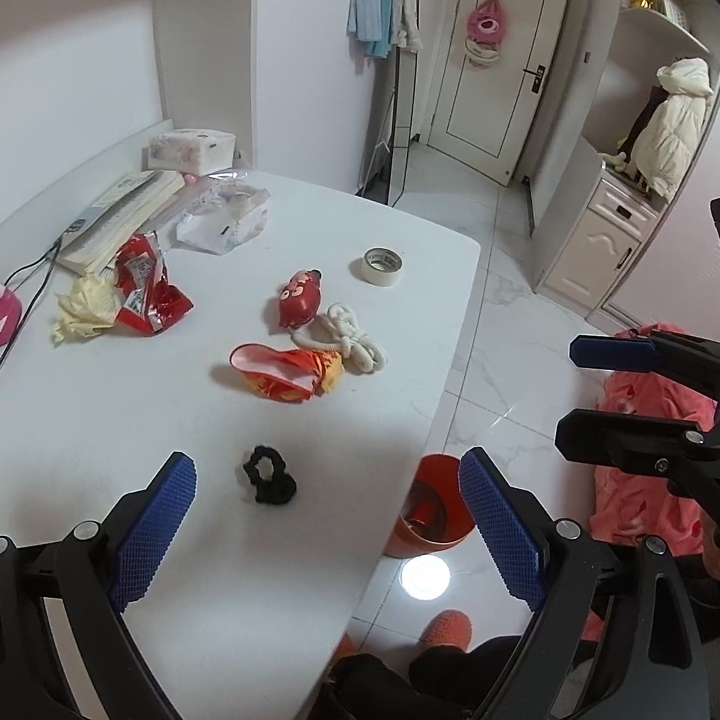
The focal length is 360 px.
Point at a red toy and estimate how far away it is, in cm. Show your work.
Pixel: (298, 302)
Edges: (279, 299), (320, 299)
Size in the image = 320 - 279 = 41 px
Physical size ~ 4.0 cm
Depth = focal length * physical size / size in the image = 360 * 4.0 / 41 = 35.1 cm
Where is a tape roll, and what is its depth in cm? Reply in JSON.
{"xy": [382, 265], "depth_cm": 41.3}
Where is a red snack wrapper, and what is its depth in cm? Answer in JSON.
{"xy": [153, 305], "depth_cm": 33.5}
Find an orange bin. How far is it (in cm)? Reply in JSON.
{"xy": [437, 472], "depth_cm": 85.1}
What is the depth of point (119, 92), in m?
0.382
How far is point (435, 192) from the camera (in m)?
2.007
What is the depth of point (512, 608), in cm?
75.6
